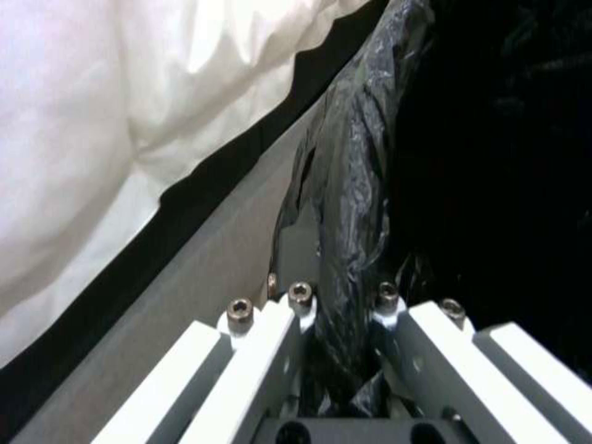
Input: Which has the lower depth value, pixel (202,223) or pixel (376,337)?
Output: pixel (376,337)
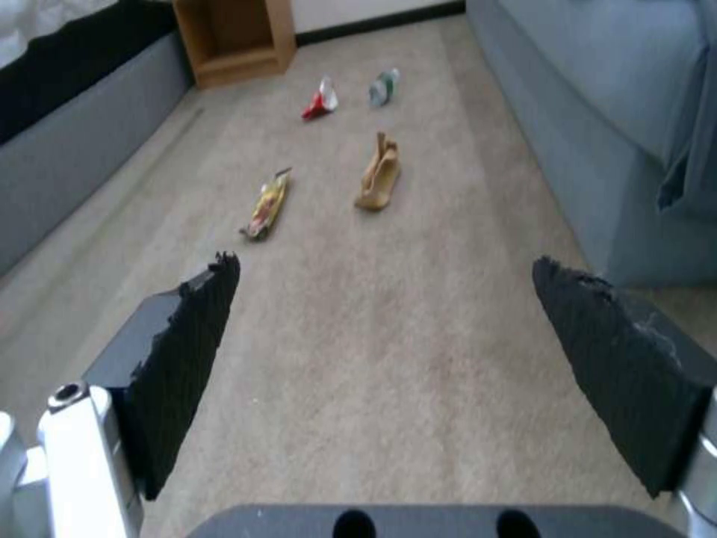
Input: Which has the lower depth value, pixel (285,202) or pixel (273,23)?
Output: pixel (285,202)
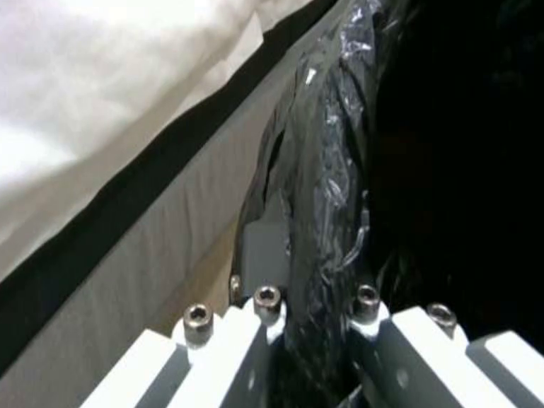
Input: Which has the lower depth value, pixel (185,356) or pixel (132,24)?
Output: pixel (185,356)
